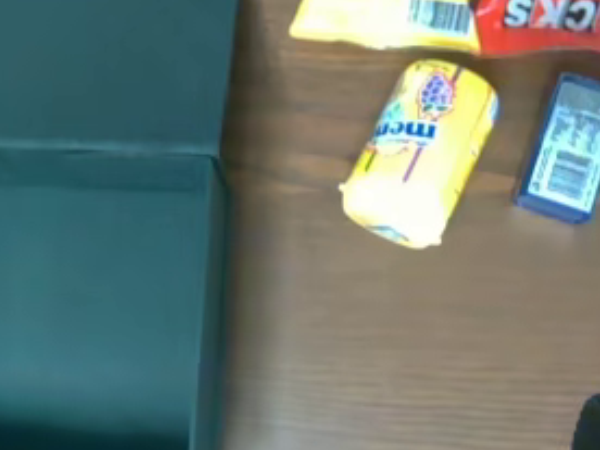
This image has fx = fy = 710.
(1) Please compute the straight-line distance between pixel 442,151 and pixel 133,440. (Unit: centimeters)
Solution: 23.5
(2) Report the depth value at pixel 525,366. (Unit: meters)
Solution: 0.411
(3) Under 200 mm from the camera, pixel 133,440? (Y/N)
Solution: N
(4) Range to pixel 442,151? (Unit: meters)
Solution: 0.369
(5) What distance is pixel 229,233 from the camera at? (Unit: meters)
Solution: 0.418
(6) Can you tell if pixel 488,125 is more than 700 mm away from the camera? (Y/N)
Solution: N
